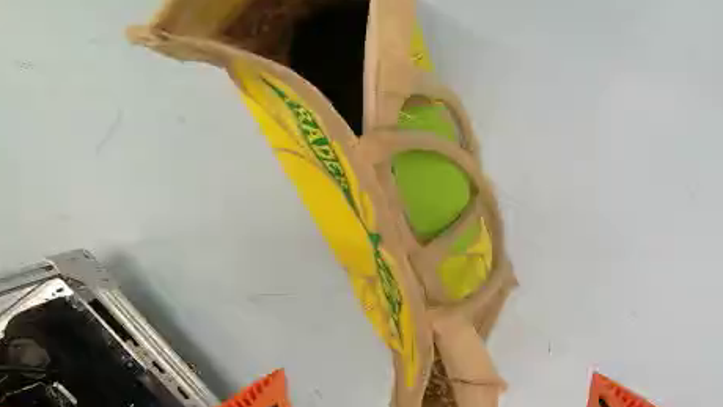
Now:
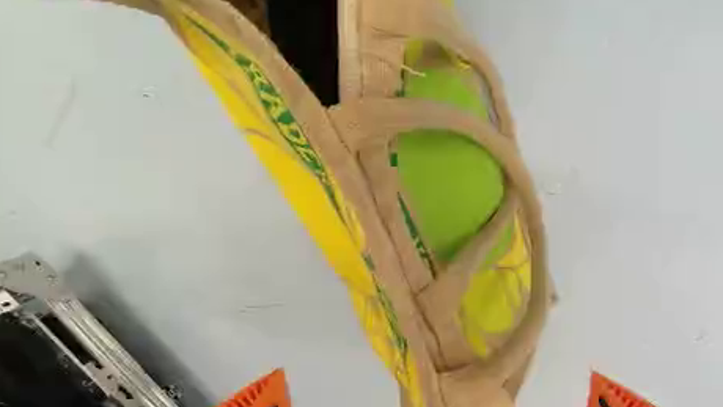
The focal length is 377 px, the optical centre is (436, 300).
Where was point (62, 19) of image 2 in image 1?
[112, 57]
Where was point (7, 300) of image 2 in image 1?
[60, 287]
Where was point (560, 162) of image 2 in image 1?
[516, 174]
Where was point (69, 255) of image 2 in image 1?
[110, 251]
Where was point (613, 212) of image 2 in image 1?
[559, 214]
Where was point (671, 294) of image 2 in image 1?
[609, 279]
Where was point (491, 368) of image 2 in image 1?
[460, 308]
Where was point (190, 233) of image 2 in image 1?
[214, 232]
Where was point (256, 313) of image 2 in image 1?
[268, 300]
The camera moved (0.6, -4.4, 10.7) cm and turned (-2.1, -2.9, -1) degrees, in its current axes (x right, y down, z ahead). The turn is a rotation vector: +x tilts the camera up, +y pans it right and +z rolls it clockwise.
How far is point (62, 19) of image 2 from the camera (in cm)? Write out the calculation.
Same point in image 1: (112, 57)
Lens distortion: too large to triangulate
Depth ≈ 38.6 cm
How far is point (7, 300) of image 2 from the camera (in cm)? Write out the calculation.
Same point in image 1: (60, 287)
Lens distortion: too large to triangulate
Depth ≈ 39.6 cm
